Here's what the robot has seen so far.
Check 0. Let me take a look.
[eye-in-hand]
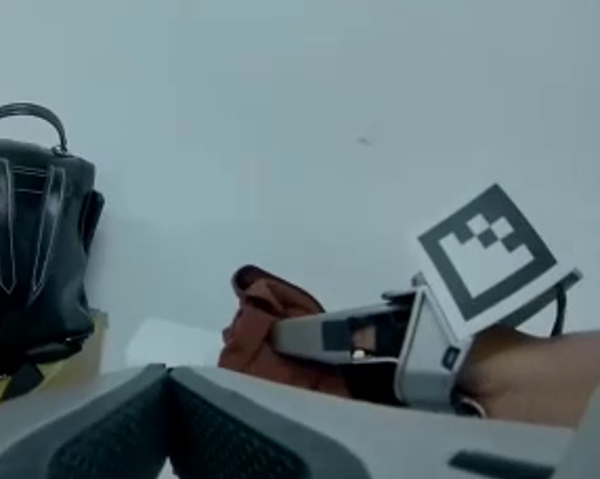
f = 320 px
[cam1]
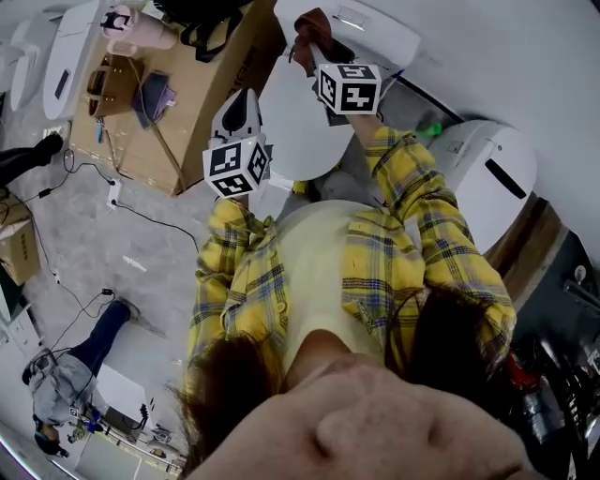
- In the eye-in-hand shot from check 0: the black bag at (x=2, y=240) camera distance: 242mm.
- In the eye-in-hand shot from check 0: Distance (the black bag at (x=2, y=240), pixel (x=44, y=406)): 315mm.
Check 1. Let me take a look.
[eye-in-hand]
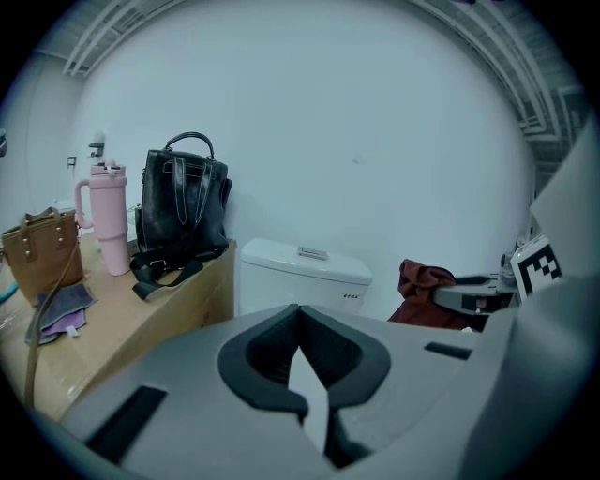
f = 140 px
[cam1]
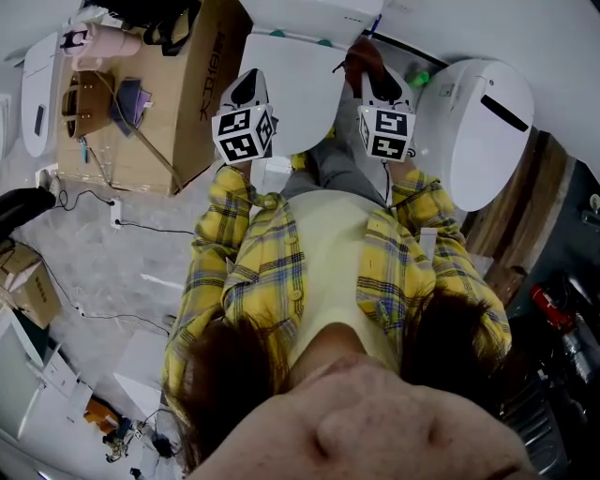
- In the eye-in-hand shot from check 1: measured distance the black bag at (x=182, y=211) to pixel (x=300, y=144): 429mm.
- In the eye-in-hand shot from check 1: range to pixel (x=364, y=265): 409mm.
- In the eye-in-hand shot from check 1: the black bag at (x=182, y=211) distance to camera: 280mm.
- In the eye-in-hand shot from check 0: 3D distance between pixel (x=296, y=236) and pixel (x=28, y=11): 719mm.
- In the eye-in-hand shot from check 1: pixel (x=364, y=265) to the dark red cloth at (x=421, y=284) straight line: 257mm.
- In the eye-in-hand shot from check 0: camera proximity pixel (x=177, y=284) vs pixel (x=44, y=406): Pixel (x=44, y=406).
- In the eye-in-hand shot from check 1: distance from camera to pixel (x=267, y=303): 369mm.
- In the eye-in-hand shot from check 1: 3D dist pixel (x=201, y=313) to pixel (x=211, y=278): 114mm.
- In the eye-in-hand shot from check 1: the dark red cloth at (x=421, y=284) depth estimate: 155mm.
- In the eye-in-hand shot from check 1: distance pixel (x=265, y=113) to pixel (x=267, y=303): 651mm.
